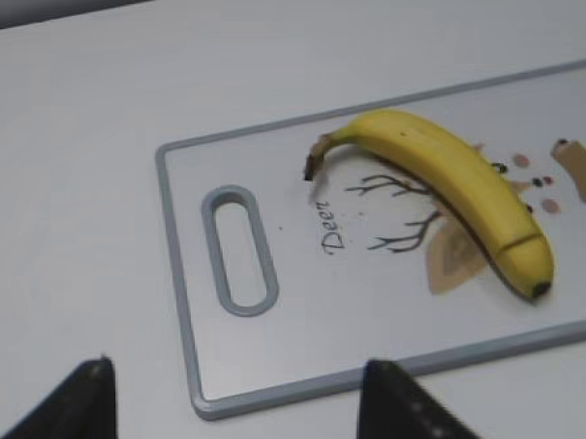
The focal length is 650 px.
Operator: The banana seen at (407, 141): still ahead of the fingertips after they advance 30 in in the direction they face?
Robot: No.
Operator: What direction, left or right, puts the gripper in line with the banana?
Robot: Right.
